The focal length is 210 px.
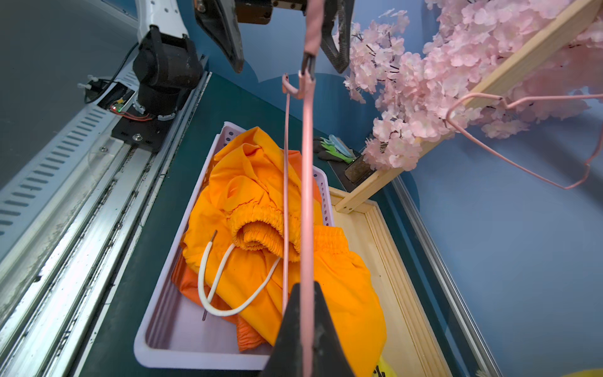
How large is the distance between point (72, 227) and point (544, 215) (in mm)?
874

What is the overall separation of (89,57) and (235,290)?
1.726ft

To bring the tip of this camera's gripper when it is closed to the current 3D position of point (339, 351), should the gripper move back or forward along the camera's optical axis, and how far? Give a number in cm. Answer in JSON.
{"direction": "back", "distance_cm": 3.1}

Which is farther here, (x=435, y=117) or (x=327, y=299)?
(x=435, y=117)

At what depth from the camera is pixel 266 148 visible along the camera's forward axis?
331 mm

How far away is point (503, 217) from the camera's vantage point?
0.543 meters

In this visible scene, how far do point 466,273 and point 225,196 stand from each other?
0.653 metres

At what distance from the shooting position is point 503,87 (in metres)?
0.360

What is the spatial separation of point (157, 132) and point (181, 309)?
0.298 m

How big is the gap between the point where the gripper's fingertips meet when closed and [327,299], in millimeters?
213

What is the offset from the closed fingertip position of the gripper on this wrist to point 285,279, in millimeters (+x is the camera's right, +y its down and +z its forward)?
(-21, 67, 164)

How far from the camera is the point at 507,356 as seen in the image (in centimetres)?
46.7

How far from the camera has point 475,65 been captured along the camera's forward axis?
1.291 feet

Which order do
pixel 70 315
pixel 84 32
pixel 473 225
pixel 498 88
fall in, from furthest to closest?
pixel 473 225
pixel 84 32
pixel 498 88
pixel 70 315

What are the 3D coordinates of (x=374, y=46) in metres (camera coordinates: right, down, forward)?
(0.187, -0.313, 0.545)

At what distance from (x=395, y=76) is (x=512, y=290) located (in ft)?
1.791

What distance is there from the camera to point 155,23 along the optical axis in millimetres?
319

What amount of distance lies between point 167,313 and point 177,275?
45 millimetres

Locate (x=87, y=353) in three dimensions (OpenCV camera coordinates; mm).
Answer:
(-220, 170, 217)

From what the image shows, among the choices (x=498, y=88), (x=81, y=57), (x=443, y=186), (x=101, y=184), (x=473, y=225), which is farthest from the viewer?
(x=443, y=186)

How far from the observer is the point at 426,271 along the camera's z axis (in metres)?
0.643

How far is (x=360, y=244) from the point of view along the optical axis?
56.4 cm

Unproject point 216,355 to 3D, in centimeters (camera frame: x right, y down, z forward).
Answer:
(-8.6, 16.7, 21.1)

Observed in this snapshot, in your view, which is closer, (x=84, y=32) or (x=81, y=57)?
(x=81, y=57)

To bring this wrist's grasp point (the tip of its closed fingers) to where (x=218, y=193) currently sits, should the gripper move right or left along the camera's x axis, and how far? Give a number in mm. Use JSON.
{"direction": "left", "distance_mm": 129}

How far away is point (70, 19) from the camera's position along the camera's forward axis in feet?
1.485

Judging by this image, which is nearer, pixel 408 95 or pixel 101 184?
pixel 101 184
